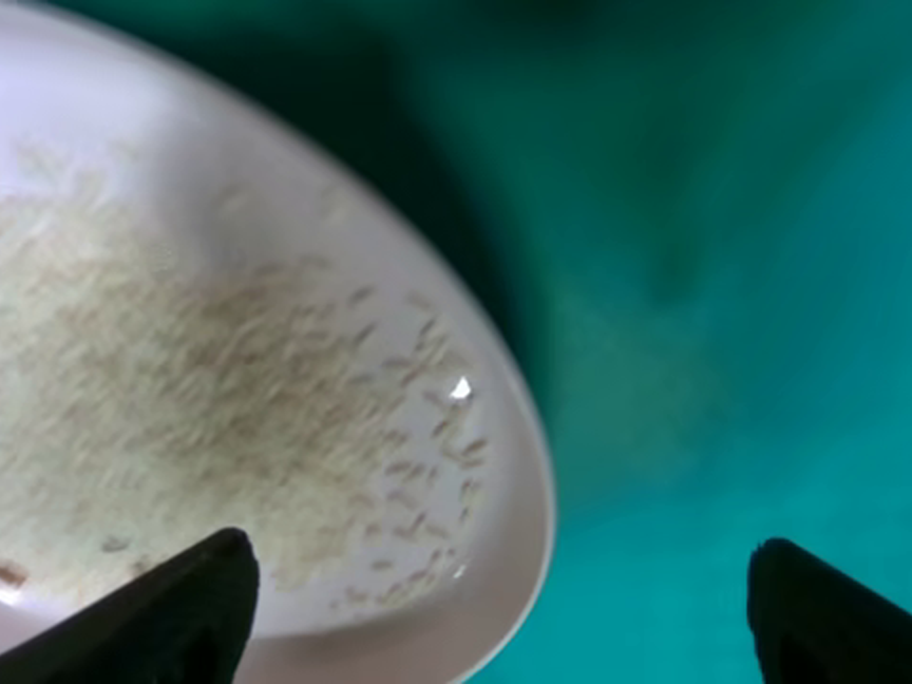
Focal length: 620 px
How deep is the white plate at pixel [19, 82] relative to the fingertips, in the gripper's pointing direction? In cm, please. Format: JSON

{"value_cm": 3.5}

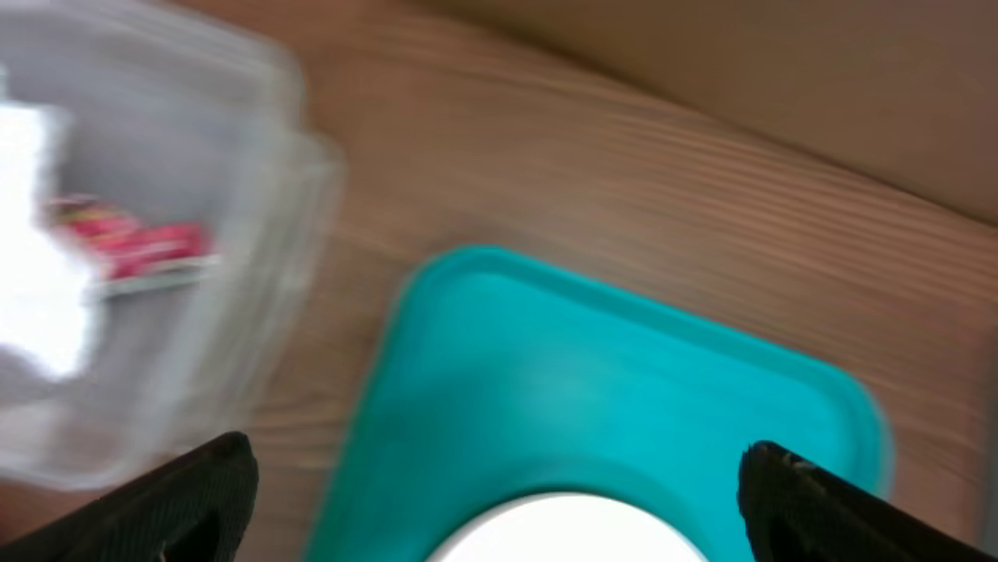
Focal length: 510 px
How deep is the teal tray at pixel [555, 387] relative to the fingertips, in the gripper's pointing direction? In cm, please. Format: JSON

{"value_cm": 17.8}

